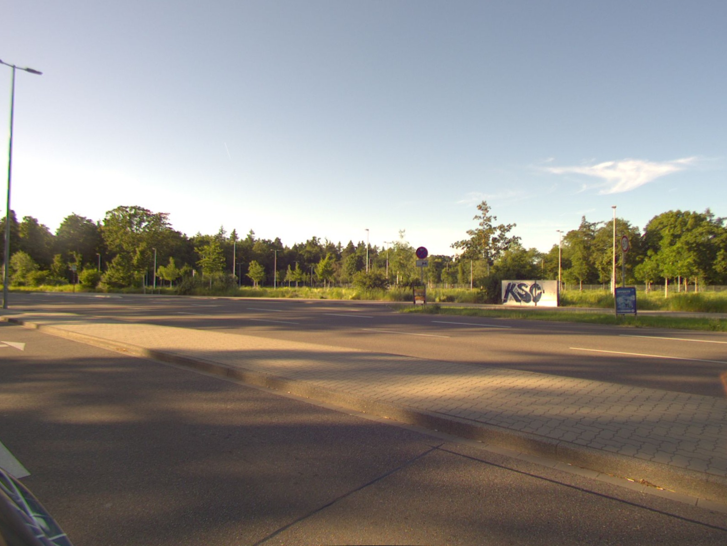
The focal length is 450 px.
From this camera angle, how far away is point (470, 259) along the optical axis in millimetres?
29004

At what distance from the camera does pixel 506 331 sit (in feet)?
41.5

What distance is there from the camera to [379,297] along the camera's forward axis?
32723mm

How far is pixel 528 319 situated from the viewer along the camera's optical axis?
17.1 meters

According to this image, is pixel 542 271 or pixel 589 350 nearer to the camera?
pixel 589 350

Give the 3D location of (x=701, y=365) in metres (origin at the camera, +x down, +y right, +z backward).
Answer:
(1.48, 5.57, -7.26)

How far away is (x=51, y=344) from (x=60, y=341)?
561mm

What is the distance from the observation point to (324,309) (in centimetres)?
2470

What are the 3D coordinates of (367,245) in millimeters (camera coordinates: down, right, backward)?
(-3421, 561, -59351)

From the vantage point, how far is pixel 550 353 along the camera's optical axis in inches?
341

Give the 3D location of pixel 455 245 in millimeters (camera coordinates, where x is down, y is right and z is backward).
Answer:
(-1680, 5989, -28906)

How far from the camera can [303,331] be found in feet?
44.1

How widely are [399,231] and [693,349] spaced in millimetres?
47283

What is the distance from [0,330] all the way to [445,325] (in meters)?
14.1

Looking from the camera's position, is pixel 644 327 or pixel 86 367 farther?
pixel 644 327

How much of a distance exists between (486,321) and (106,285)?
57251 millimetres

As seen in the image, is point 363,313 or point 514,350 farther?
point 363,313

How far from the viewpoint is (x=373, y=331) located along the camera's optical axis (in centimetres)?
1309

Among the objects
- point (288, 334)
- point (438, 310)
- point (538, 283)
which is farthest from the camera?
point (538, 283)

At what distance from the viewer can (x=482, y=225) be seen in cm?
2884

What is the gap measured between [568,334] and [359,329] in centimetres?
590

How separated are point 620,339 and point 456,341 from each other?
4145 mm

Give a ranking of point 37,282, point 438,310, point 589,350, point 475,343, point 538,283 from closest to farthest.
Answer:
point 589,350, point 475,343, point 438,310, point 538,283, point 37,282
